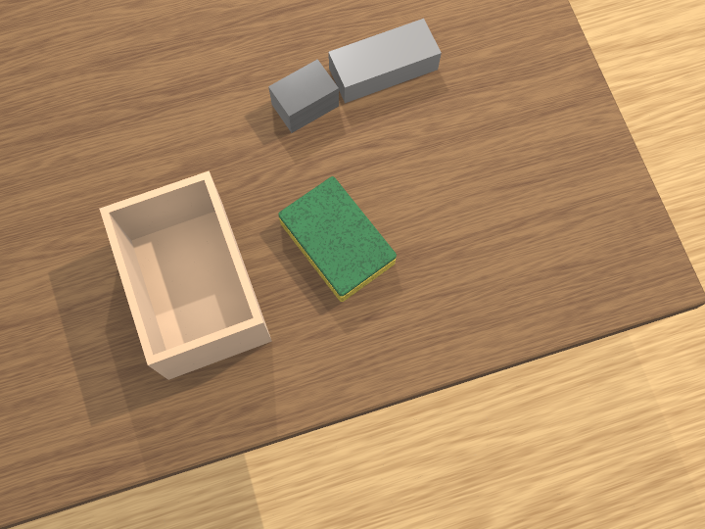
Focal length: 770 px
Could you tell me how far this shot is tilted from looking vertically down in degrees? 17°
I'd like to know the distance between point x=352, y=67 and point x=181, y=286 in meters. 0.27 meters
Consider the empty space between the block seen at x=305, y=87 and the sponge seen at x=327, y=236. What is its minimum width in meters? 0.07 meters
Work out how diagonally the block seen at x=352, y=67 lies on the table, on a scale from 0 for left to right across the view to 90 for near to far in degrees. 22°
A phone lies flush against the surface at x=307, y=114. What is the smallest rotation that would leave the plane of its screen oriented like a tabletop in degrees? 90°
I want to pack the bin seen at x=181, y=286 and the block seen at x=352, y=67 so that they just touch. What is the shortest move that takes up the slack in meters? 0.16 meters
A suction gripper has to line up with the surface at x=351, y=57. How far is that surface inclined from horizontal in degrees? 0°
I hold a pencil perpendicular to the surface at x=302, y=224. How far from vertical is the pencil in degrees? 0°
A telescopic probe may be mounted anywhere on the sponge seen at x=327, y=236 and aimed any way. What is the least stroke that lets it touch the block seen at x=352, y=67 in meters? 0.09 meters
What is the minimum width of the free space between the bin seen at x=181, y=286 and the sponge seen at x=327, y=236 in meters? 0.05 meters
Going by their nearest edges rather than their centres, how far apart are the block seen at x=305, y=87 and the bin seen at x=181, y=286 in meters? 0.10 meters
